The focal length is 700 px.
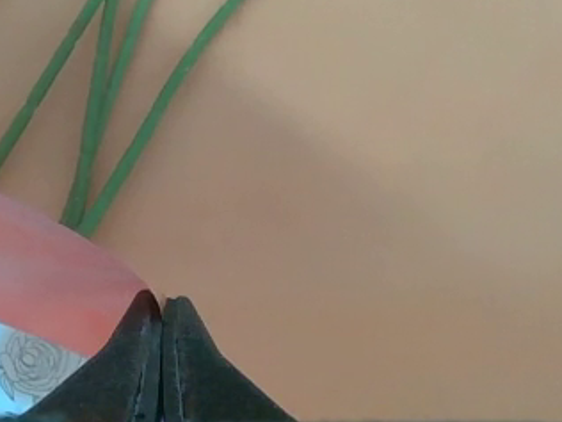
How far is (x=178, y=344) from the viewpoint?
0.358ft

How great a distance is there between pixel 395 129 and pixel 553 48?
7.2 centimetres

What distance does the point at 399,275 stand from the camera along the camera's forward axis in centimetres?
26.3

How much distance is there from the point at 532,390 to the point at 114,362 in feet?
0.655

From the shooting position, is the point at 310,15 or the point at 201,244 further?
the point at 310,15

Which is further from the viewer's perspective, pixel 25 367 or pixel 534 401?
pixel 534 401

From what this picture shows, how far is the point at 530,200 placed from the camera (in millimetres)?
276

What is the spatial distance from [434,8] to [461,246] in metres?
0.095

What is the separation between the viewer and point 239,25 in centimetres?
27.6

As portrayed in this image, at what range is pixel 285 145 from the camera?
26.8cm

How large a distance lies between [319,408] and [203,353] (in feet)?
0.500

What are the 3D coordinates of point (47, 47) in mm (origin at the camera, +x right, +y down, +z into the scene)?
(-91, -64, 263)

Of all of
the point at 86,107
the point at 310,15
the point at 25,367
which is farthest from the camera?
the point at 310,15

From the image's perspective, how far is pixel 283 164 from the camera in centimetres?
26.6

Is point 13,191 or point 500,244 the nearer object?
point 13,191

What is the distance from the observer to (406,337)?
0.848ft

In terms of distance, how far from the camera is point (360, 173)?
0.884ft

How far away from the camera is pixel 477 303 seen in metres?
0.265

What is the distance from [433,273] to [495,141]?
0.187 feet

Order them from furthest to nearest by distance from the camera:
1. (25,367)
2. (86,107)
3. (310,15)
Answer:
(310,15), (86,107), (25,367)

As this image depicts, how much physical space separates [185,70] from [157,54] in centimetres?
1.3

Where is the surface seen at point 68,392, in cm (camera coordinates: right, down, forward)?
(-2.8, 2.4, 8.8)

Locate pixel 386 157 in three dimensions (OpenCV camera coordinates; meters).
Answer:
(0.039, -0.020, 0.272)
